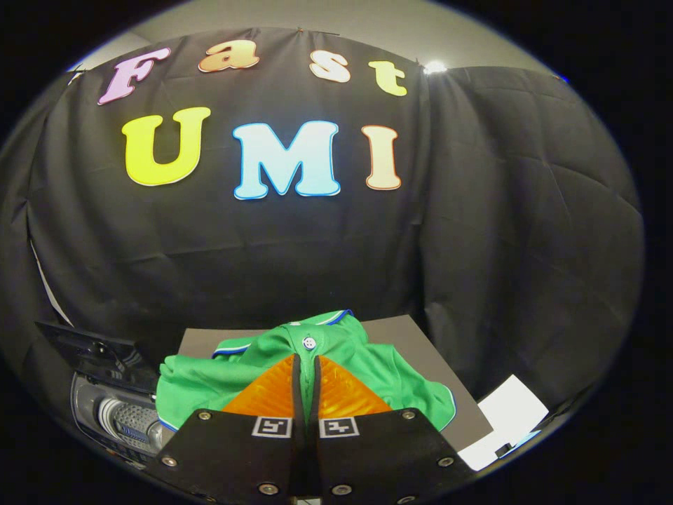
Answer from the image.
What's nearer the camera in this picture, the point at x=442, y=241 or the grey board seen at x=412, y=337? grey board seen at x=412, y=337
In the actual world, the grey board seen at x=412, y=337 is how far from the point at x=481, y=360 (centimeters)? 77
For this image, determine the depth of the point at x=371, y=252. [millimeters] 946
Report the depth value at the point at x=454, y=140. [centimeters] 78
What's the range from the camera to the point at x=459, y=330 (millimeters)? 849
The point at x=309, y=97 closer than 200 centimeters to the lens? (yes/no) yes
